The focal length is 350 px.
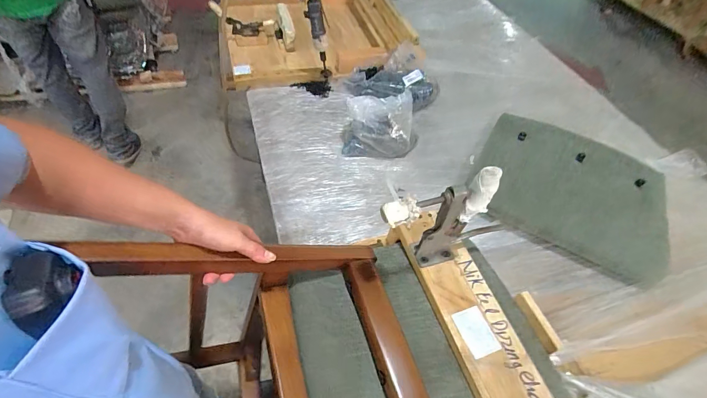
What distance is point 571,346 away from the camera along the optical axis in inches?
25.44

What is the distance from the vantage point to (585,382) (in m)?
0.609

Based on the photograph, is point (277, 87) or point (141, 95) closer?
point (277, 87)

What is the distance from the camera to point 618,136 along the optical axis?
1.080 m

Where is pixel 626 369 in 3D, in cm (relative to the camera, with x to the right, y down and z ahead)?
(49.6, 31.0, 63.1)

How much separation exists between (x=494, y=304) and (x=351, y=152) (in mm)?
519

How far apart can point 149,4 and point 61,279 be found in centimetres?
256.6

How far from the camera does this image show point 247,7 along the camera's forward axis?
1.404 m

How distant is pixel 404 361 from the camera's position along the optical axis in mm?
537

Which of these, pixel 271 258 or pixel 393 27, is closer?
pixel 271 258

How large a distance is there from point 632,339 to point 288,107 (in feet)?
3.222

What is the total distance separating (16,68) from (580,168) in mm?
2860

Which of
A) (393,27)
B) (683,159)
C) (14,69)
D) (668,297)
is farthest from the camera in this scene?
(14,69)

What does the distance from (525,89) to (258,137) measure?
0.918m

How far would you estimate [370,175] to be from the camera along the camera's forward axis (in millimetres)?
889

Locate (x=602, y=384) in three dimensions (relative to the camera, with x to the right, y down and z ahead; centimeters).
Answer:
(43.4, 32.4, 60.6)

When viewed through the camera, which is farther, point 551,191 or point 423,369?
point 551,191

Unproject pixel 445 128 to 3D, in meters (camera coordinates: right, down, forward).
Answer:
(0.276, -0.211, 1.036)

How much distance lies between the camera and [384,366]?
524 mm

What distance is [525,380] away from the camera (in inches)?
20.25

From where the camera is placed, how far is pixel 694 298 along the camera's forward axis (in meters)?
0.737

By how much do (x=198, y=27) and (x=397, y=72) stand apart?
1.901m

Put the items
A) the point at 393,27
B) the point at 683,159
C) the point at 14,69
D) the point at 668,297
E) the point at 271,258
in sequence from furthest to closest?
the point at 14,69 > the point at 393,27 > the point at 683,159 > the point at 668,297 > the point at 271,258
